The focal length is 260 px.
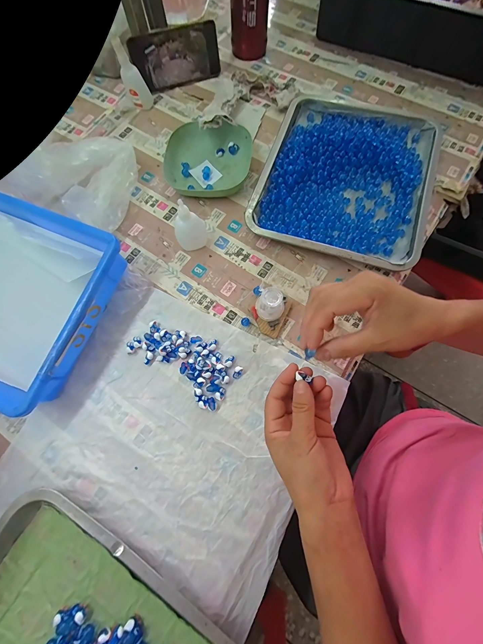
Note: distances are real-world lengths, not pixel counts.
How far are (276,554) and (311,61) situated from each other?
86.7cm

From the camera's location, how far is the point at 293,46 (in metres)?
0.564

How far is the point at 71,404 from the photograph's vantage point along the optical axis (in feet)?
1.157

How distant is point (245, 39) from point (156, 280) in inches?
21.06

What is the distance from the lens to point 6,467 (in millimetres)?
331

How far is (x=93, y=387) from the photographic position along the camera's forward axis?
1.184 feet

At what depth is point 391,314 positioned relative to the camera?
22.4cm

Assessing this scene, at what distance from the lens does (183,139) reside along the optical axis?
1.497 ft

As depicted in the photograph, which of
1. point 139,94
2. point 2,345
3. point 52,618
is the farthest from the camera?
point 139,94

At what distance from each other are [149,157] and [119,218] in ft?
0.507

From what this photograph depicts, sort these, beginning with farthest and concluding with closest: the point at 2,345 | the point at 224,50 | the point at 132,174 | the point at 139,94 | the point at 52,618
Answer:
the point at 224,50 > the point at 139,94 > the point at 132,174 > the point at 2,345 > the point at 52,618

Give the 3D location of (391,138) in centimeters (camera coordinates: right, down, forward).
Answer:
(25.4, -31.0, 44.2)

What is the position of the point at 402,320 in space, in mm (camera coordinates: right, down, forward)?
(137, -1, 222)

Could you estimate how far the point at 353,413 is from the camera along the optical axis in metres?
0.429

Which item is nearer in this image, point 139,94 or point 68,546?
point 68,546

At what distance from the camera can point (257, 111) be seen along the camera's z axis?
48.6 cm

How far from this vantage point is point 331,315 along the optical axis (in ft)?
0.745

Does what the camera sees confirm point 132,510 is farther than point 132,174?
No

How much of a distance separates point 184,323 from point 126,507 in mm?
238

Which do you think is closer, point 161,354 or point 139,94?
point 161,354

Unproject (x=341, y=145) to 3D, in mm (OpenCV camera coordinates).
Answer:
(165, -291, 431)

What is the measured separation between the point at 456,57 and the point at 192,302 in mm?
681

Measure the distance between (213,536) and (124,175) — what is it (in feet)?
1.721
